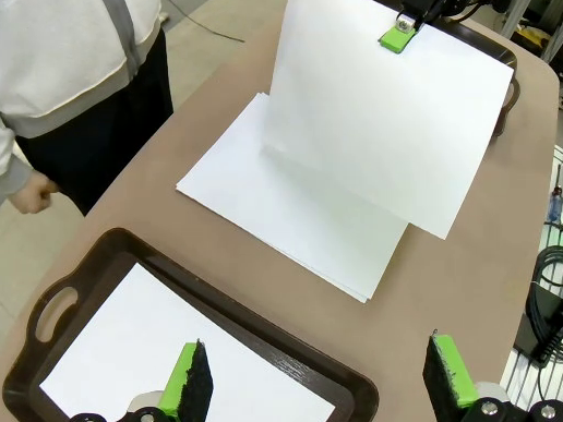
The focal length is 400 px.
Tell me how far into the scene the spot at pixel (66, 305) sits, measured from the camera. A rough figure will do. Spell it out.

forty-four centimetres

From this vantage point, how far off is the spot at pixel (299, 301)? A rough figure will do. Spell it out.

forty-seven centimetres

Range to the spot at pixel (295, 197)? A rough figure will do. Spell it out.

fifty-three centimetres

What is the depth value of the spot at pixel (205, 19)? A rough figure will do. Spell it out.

two hundred seven centimetres

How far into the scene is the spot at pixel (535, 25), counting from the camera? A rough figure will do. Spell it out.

one hundred ninety-six centimetres

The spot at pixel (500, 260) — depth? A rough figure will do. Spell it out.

fifty-one centimetres

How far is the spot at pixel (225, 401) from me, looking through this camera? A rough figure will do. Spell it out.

forty-one centimetres

